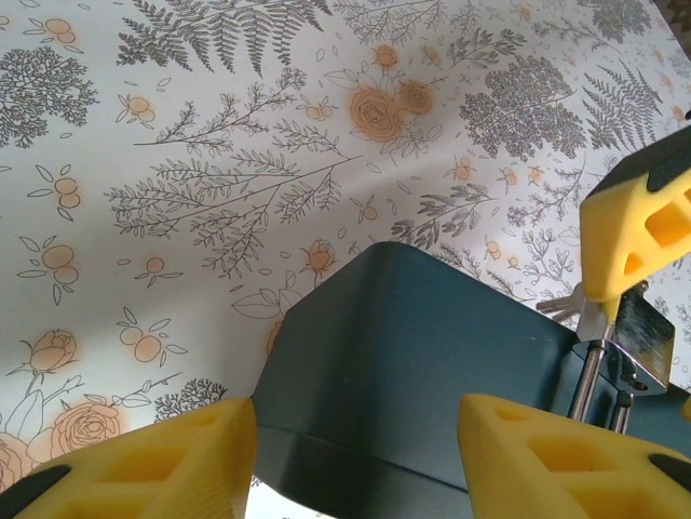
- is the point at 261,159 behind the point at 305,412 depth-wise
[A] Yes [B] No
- [A] Yes
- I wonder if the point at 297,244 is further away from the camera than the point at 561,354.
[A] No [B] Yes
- [B] Yes
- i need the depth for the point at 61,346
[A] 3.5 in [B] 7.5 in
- [B] 7.5 in
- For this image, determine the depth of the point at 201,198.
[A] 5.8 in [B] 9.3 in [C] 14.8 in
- [B] 9.3 in
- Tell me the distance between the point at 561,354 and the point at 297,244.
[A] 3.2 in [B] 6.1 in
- [B] 6.1 in
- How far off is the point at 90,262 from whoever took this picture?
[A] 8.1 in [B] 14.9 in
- [A] 8.1 in
